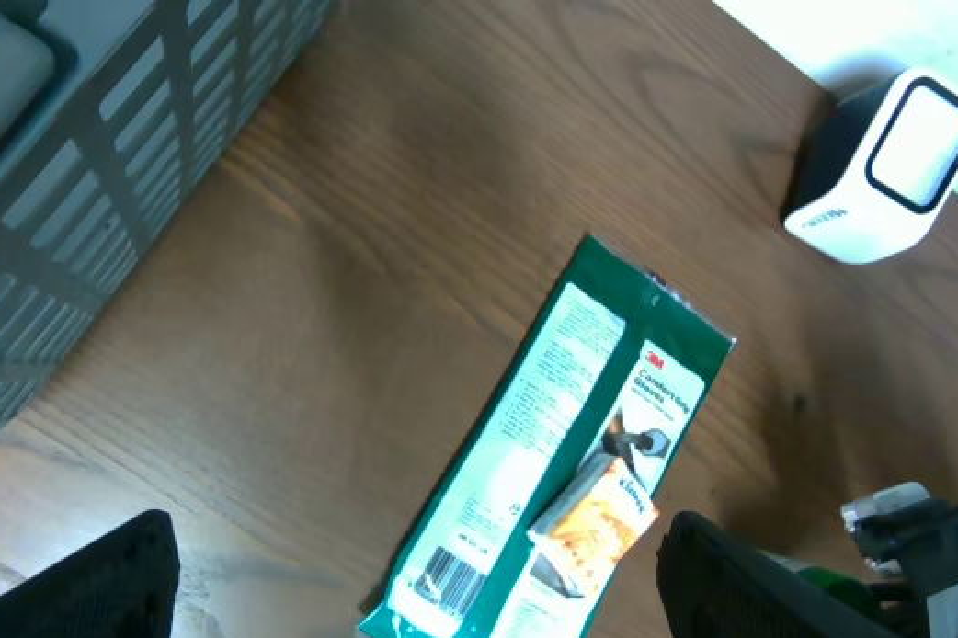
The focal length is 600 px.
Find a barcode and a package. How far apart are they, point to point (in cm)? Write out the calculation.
Barcode: pixel (447, 585), depth: about 36.0 cm
Package: pixel (598, 394), depth: about 40.5 cm
Difference across the image: about 15.2 cm
Depth difference = 40.5 - 36.0 = 4.5 cm
Straight-line distance = sqrt(difference across the image^2 + depth difference^2) = sqrt(15.2^2 + 4.5^2) = 15.9 cm
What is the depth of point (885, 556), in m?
0.308
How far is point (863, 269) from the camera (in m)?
0.505
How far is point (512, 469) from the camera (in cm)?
38.0
